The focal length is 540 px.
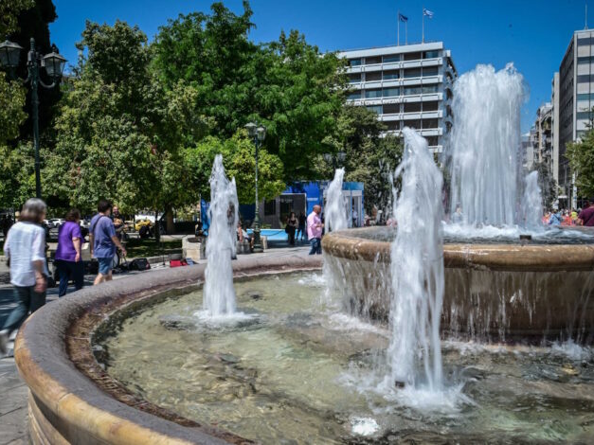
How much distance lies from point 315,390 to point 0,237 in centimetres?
4294

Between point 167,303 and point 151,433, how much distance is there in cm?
508

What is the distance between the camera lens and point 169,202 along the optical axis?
23934mm

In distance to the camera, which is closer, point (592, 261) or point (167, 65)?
point (592, 261)

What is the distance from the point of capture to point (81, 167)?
1916 cm

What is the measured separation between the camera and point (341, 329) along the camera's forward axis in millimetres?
5967

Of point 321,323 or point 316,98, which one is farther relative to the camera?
point 316,98

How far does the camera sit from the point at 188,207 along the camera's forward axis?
4384cm

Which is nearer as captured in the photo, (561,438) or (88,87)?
(561,438)

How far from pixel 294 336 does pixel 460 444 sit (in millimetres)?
2646

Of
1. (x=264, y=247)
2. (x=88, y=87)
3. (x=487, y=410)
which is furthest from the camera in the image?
(x=264, y=247)

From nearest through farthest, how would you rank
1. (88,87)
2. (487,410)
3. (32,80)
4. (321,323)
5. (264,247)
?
(487,410) < (321,323) < (32,80) < (88,87) < (264,247)

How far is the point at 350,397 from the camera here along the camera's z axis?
12.8ft

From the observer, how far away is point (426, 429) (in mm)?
3377

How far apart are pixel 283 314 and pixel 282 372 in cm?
226

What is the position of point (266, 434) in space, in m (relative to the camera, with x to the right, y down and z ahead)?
(-0.19, 1.29, 3.27)

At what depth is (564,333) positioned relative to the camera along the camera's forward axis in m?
5.21

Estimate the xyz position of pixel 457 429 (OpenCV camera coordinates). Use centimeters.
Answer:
(99, 128, 339)

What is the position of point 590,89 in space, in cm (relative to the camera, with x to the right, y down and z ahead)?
(4036, -1833, 7622)

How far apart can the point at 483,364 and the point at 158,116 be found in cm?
1785

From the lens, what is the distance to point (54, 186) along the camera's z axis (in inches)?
769

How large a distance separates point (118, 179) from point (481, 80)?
12594 millimetres

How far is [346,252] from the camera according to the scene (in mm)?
5833
